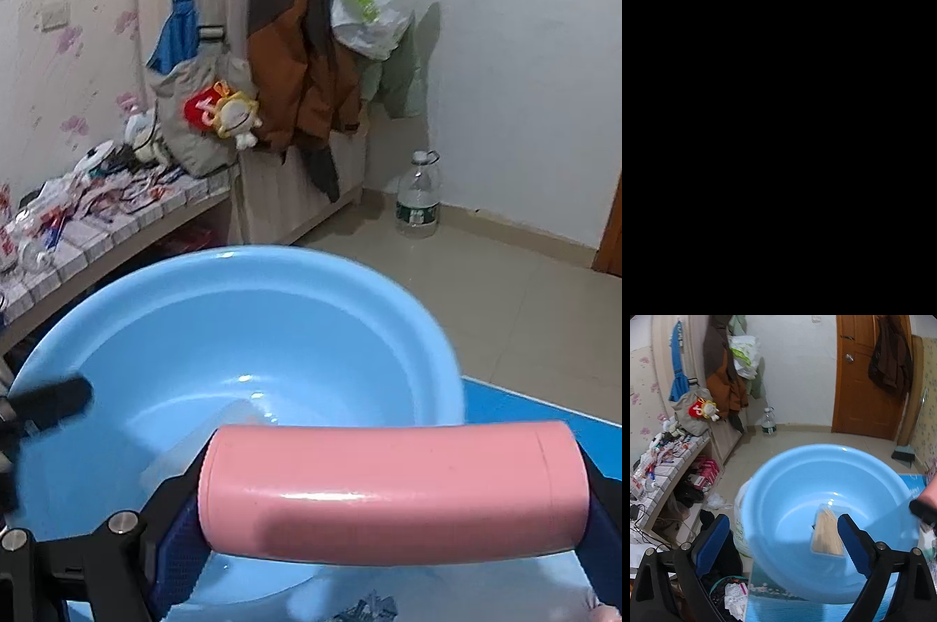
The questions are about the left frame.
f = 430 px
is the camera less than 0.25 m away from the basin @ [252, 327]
No
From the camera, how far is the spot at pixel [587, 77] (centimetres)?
100.0
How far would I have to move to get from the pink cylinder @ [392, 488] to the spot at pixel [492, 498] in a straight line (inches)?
0.8
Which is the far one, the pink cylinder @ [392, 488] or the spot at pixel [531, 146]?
spot at pixel [531, 146]
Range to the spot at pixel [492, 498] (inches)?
3.1
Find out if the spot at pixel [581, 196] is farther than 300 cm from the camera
No
